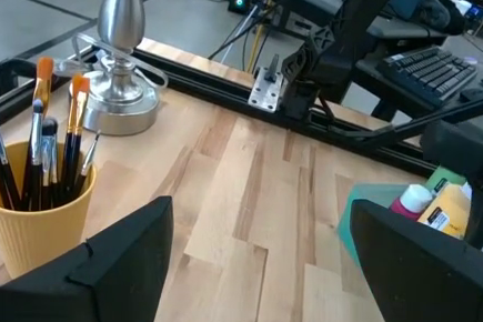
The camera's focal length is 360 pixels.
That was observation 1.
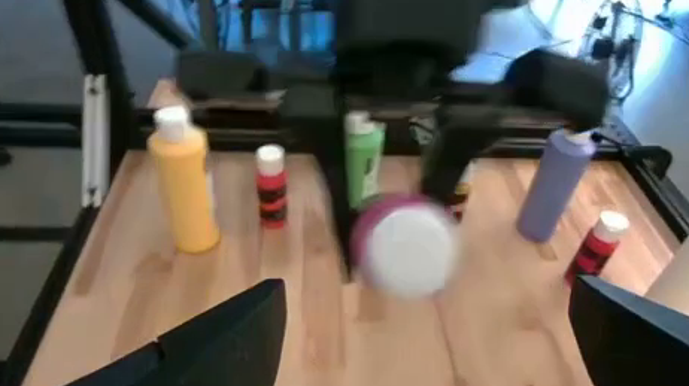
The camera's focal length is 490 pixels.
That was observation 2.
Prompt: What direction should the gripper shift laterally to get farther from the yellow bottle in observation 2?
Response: right

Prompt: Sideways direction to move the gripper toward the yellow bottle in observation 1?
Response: right

